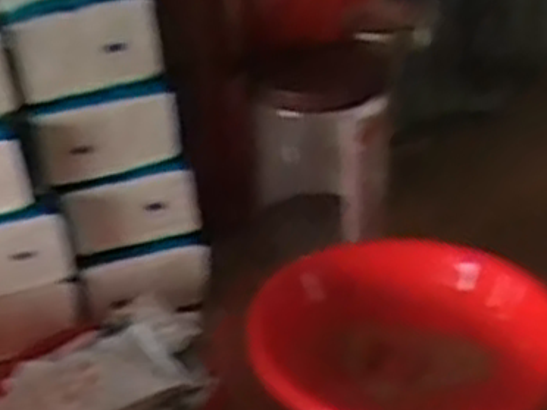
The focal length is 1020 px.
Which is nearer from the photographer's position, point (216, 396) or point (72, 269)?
point (216, 396)

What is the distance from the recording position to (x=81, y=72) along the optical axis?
0.631 metres

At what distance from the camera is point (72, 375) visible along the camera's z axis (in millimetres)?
611

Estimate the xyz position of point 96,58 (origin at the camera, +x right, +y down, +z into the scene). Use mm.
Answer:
(-111, -92, 630)

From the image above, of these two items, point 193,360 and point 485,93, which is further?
point 485,93

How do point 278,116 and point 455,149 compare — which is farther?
point 455,149

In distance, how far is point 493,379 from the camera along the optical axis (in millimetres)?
644

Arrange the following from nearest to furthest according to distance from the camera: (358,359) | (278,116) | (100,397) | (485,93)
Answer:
(100,397)
(358,359)
(278,116)
(485,93)

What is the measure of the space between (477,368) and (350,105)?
19.6 centimetres

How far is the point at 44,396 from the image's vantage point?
1.966 feet

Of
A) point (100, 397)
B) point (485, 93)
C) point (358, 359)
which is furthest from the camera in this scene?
point (485, 93)

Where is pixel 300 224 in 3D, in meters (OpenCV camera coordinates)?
(0.020, 0.014, 0.761)

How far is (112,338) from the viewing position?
0.643 m

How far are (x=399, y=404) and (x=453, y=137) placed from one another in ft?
1.143

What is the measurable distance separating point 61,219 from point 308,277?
0.163 m

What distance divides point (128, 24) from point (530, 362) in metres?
0.324

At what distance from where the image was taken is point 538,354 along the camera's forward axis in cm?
63.3

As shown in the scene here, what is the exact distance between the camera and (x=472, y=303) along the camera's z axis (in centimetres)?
67.3

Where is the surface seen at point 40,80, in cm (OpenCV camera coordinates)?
(-14.4, -7.7, 62.2)

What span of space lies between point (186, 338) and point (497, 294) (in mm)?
203

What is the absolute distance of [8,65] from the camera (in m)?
0.609

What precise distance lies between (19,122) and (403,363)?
11.38 inches

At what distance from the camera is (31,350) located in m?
0.674
